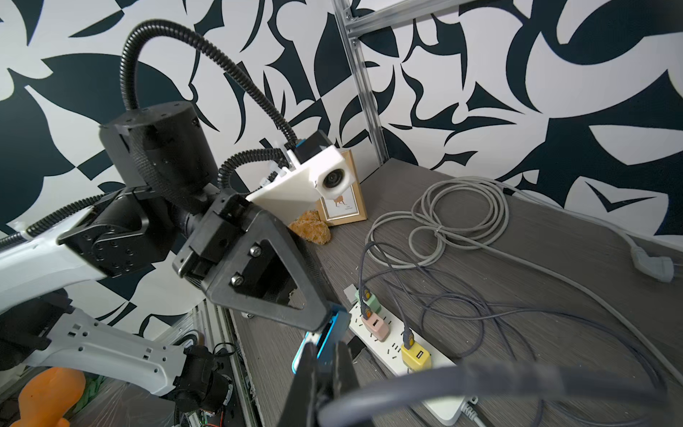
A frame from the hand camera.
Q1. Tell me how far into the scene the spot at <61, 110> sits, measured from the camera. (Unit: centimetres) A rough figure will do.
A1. Approx. 43 centimetres.

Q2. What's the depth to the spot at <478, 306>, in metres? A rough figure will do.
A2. Approx. 0.46 metres.

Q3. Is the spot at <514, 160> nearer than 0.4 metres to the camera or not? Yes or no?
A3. No.

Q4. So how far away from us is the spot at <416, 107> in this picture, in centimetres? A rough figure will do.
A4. Approx. 69 centimetres.

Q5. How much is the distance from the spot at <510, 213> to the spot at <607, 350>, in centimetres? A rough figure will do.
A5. Approx. 26 centimetres.

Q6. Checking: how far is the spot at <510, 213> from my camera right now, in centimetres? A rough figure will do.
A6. Approx. 56 centimetres.

